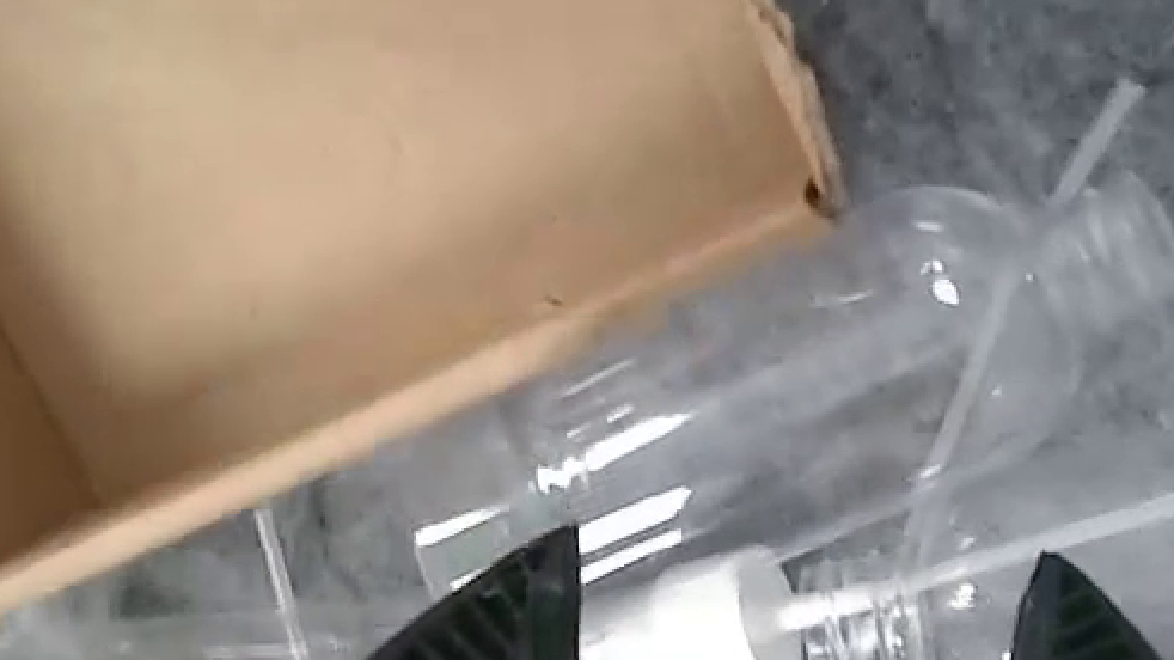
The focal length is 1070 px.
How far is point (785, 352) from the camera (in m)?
0.182
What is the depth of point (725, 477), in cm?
18.9
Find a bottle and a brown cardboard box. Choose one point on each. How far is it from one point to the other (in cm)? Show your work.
Bottle: at (773, 419), depth ≈ 18.5 cm
Brown cardboard box: at (316, 120), depth ≈ 19.9 cm
Gap across the image ≈ 9.9 cm
Depth gap = 19.9 - 18.5 = 1.4 cm
Straight-line distance = √(gap across the image² + depth gap²) = √(9.9² + 1.4²) = 10.0 cm
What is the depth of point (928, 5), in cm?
16.3
